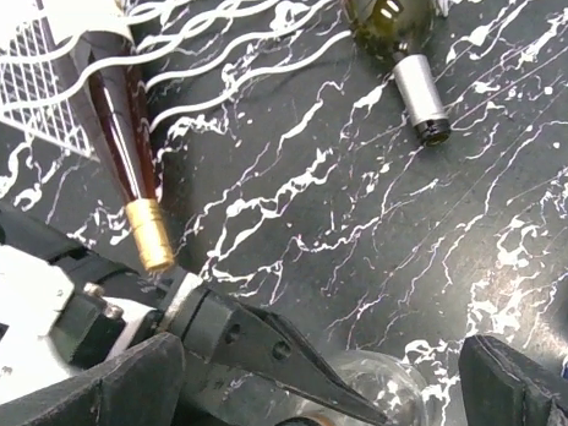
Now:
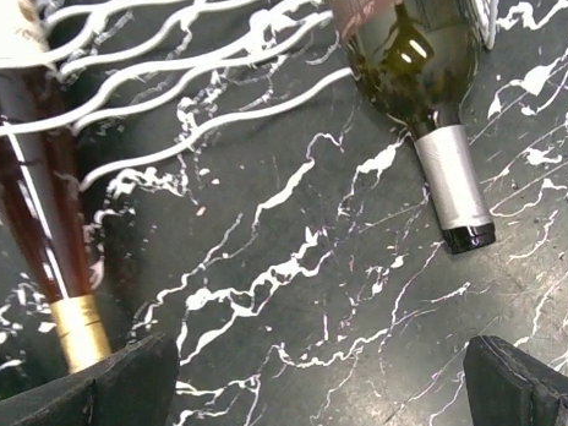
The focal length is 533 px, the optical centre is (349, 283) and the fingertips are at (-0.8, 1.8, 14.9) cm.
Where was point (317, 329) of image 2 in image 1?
[326, 222]
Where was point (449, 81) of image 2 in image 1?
[414, 27]
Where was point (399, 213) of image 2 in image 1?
[385, 133]
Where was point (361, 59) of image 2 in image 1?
[355, 19]
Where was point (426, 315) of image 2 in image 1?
[407, 204]
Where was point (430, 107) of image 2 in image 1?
[401, 41]
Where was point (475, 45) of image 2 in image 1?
[433, 9]
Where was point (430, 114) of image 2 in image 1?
[401, 45]
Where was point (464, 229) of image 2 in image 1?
[427, 122]
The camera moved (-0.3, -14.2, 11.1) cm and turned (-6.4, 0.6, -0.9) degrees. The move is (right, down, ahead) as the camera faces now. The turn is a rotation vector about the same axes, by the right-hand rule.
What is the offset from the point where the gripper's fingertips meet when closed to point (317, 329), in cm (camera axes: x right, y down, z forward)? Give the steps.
Same point in image 1: (326, 222)
Lens distortion: small
Without the rotation = (326, 222) rotated by (6.4, -0.6, 0.9) degrees = (321, 160)
Parallax in y = 160 - 329 = -169 px
Pixels from centre = 160 - 283 = -123 px
Depth = (focal length · move down - pixels from centre · move ahead) / parallax = (533 · (-14.2) - (-123) · 11.1) / (-169) = (-7568.6 - (-1365.3)) / (-169) = -6203.3 / (-169) = 36.7 cm
Right of the camera = (x - centre x) · depth / focal length = (317 - 349) · 36.7 / 533 = -2.2 cm
Down from the camera = (y - centre y) · depth / focal length = (329 - 283) · 36.7 / 533 = 3.2 cm
From the fingertips = (right, down, depth) - fingertips = (-2.2, 3.2, 36.7) - (-0.8, 1.8, 14.9) = (-1.4, 1.4, 21.8) cm
Between the fingers? no
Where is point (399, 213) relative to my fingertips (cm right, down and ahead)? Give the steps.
Same point in image 1: (385, 133)
Lens distortion: small
Without the rotation = (385, 133) rotated by (6.4, -0.6, 0.9) degrees = (384, 67)
Parallax in y = 67 - 213 = -146 px
Pixels from centre = 67 - 283 = -216 px
Depth = (focal length · move down - pixels from centre · move ahead) / parallax = (533 · (-14.2) - (-216) · 11.1) / (-146) = (-7568.6 - (-2397.6)) / (-146) = -5171 / (-146) = 35.4 cm
Right of the camera = (x - centre x) · depth / focal length = (399 - 349) · 35.4 / 533 = 3.3 cm
Down from the camera = (y - centre y) · depth / focal length = (213 - 283) · 35.4 / 533 = -4.6 cm
From the fingertips = (right, down, depth) - fingertips = (3.3, -4.6, 35.4) - (-0.8, 1.8, 14.9) = (4.1, -6.4, 20.5) cm
Between the fingers? no
